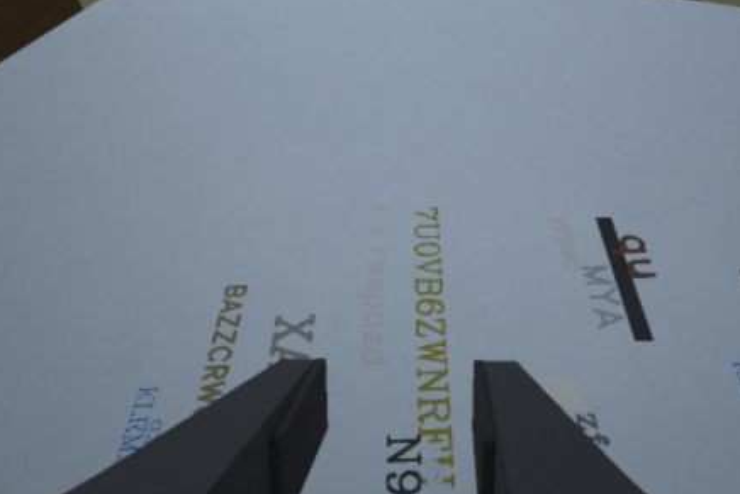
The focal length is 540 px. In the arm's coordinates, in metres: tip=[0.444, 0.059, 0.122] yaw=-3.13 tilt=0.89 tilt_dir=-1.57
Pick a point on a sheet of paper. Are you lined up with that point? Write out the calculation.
Sheet of paper: pixel (642, 326)
Going straight down, the gripper lands at: (408, 475)
Error right in the picture ≈ 0.080 m
Error up in the picture ≈ 0.052 m
Picture right, in the arm's axes = (cos(yaw), sin(yaw)) = (cos(-3.13), sin(-3.13)) = (-1.000, -0.012)
Picture up, in the arm's axes = (-sin(yaw), cos(yaw)) = (0.012, -1.000)
Move = error right × picture right + error up × picture up = 0.080 × (-1.000, -0.012) + 0.052 × (0.012, -1.000) = (-0.079, -0.053) m
New position = tip + move = (0.444, 0.059) + (-0.079, -0.053) = (0.365, 0.006) m
Length of the move = √((-0.079)² + (-0.053)²) = 0.095 m
Lined up (within 0.02 m)? 0.095 ≥ 0.02, so no
